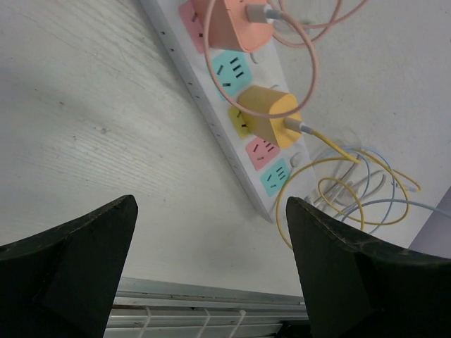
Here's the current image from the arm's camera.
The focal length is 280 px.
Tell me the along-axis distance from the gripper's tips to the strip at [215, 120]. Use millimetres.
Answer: Approximately 101 mm.
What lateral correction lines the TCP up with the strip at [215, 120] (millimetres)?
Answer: 1 mm to the right, approximately.
